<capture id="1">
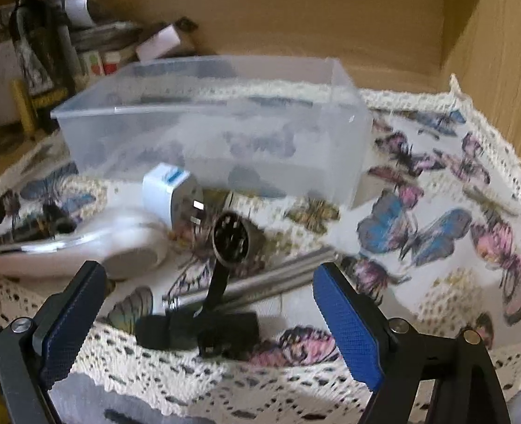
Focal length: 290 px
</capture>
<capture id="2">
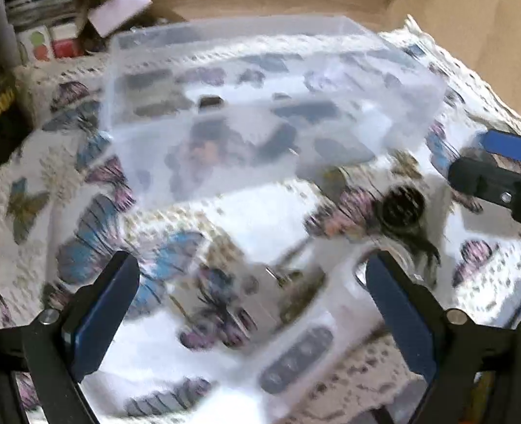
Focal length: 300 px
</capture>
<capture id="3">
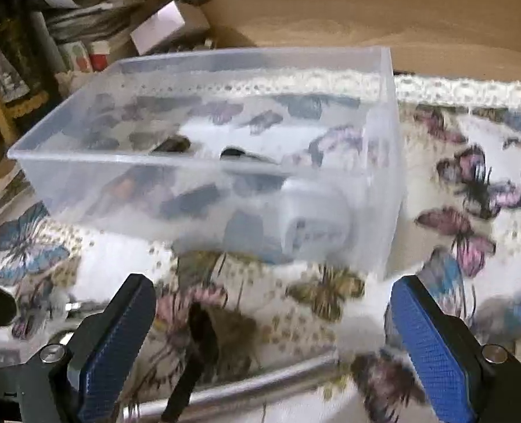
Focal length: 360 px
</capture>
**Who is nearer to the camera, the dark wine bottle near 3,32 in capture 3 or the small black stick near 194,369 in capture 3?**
the small black stick

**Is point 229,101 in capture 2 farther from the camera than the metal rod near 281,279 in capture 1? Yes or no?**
yes

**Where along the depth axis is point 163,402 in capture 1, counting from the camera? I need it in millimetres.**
approximately 108 mm

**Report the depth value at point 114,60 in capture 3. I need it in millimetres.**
approximately 368 mm

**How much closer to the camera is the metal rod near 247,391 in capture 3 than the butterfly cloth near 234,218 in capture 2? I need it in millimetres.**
48 mm

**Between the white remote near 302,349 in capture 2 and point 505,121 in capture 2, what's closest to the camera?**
the white remote near 302,349 in capture 2

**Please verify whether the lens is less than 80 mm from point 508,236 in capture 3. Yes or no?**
no

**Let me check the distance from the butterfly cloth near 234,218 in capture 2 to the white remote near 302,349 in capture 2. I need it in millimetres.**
approximately 97 mm

